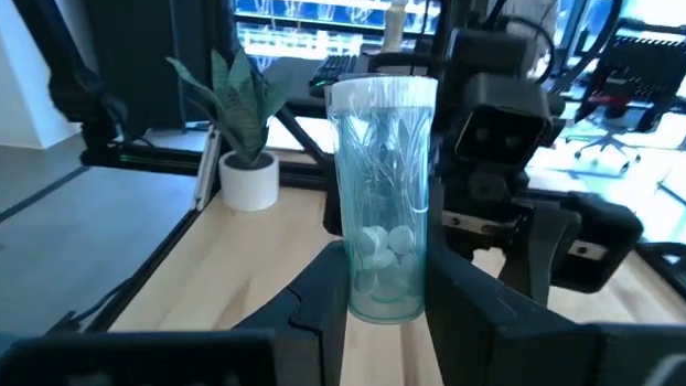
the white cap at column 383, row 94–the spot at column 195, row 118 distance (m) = 3.1
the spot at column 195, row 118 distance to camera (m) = 2.9
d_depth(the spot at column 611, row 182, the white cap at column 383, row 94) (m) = 2.7
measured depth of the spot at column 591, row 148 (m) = 3.3
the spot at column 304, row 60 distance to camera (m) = 1.4
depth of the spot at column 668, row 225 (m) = 2.3
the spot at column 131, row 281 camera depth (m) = 0.4
